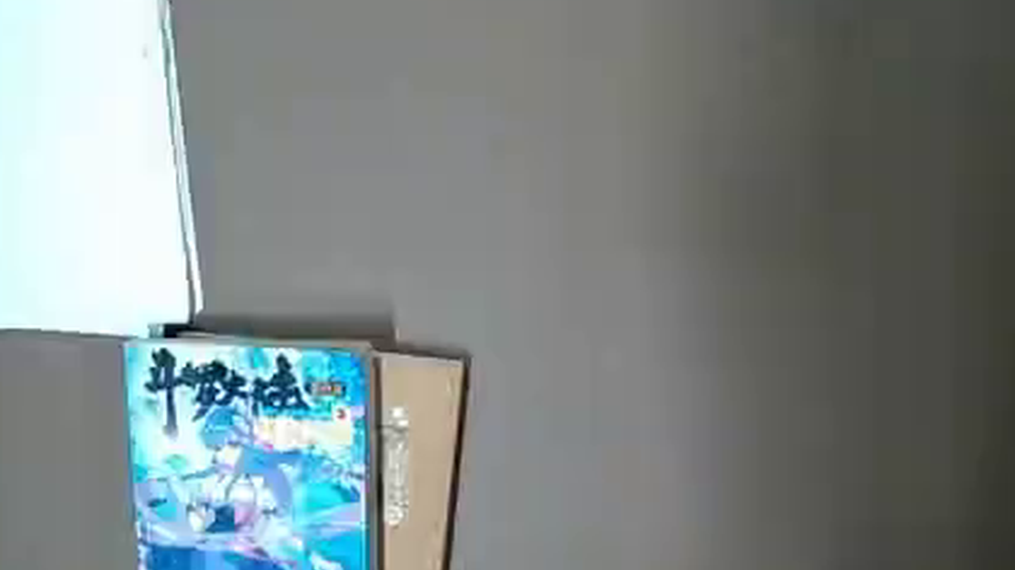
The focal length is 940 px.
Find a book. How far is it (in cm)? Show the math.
Position in the image: (252, 445)
Edge pixels: (136, 521), (376, 515)
Size in pixels = sqrt((376 - 136)**2 + (521 - 515)**2) = 240 px
True size ~ 14.7 cm
Depth = focal length * true size / size in pixels = 940 * 14.7 / 240 = 57.6 cm
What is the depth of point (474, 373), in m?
0.563
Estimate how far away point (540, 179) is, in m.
0.539
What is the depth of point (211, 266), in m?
0.559
